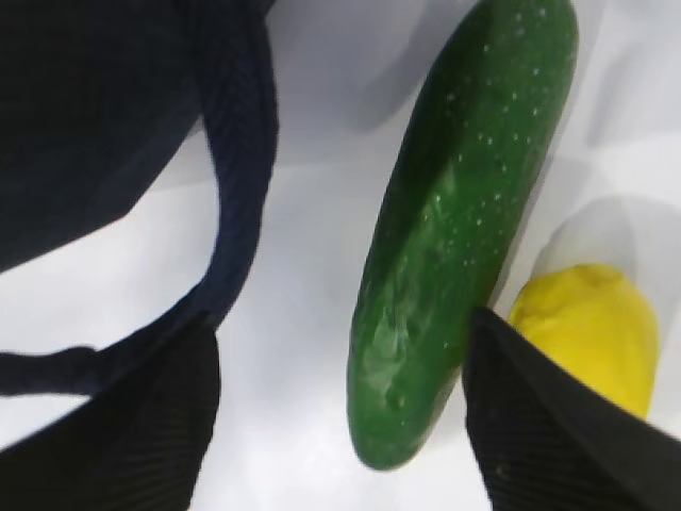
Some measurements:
I'd like to know how much farther point <318, 335> is than point <514, 62> from where the camera is.
A: 12.6 centimetres
B: 7.5 centimetres
-> B
Which one's nearer, point <78, 457> or point <352, 274>?
A: point <352, 274>
B: point <78, 457>
-> B
How far is point <541, 238> from point <318, 335>?
A: 22.3 centimetres
B: 10.4 centimetres
-> B
What is the direct line distance between point <78, 457> and point <352, 274>?
A: 16.3 centimetres
B: 32.2 centimetres
-> A
I want to know how far point <524, 296> is from the camera.
A: 18.5 centimetres
B: 31.6 centimetres
C: 10.9 centimetres
D: 53.8 centimetres
-> A
what depth is point <385, 109> at
A: 4.3 centimetres
B: 1.9 centimetres
C: 9.4 centimetres
D: 20.7 centimetres
-> D
